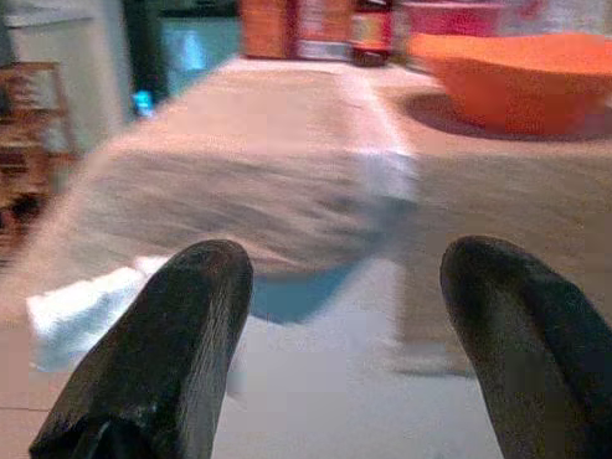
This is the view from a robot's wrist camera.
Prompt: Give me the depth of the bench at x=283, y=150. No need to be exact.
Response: 13 inches

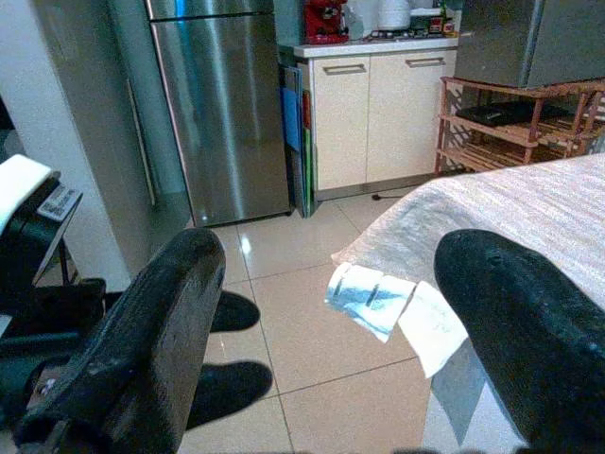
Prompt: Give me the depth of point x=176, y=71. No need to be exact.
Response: 52 inches

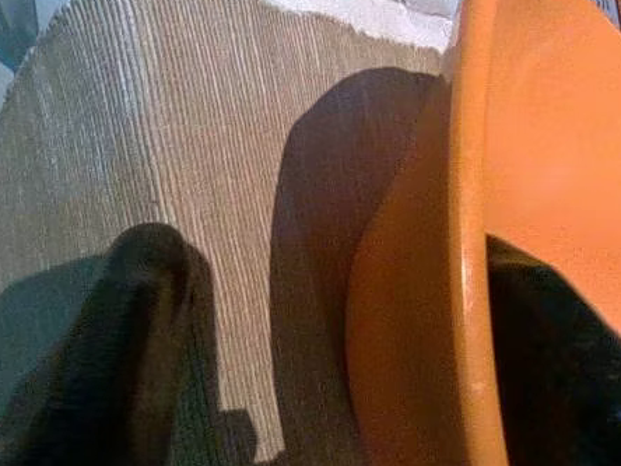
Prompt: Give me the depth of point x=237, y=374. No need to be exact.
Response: 4 inches

